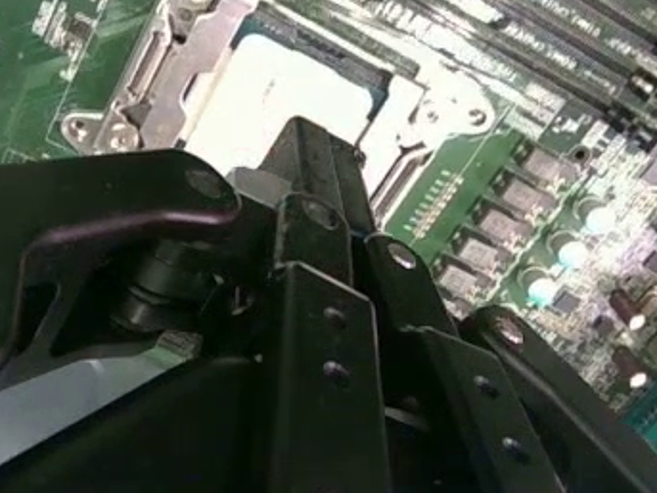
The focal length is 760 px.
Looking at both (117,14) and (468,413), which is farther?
(117,14)

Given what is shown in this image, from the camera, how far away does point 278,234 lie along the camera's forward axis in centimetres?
11.6

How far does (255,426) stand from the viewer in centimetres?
8.0

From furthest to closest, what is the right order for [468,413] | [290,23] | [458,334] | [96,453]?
[290,23], [458,334], [468,413], [96,453]

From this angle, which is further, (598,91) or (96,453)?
(598,91)

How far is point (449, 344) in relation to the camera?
0.346ft

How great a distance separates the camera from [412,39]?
0.198m

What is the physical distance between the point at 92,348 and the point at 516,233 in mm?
152

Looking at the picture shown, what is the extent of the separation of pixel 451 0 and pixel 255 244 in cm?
10.6

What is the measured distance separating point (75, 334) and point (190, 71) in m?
0.107

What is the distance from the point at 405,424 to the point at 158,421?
35 mm

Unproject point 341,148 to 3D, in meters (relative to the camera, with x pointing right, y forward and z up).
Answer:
(0.003, 0.160, 0.021)

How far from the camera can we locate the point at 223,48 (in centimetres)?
19.1

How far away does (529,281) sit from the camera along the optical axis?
23.2 centimetres

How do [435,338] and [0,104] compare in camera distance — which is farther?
[0,104]

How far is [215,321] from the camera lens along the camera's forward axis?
11.6 centimetres

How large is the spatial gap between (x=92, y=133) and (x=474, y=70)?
106 mm

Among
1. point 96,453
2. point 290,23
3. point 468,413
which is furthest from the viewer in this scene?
point 290,23

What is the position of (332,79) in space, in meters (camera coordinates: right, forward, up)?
(0.001, 0.196, 0.043)

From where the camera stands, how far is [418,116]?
20.5cm

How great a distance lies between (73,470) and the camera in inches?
2.65

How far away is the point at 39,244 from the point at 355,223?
0.065 metres

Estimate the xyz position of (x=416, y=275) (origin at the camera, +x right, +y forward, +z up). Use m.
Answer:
(0.014, 0.129, -0.005)
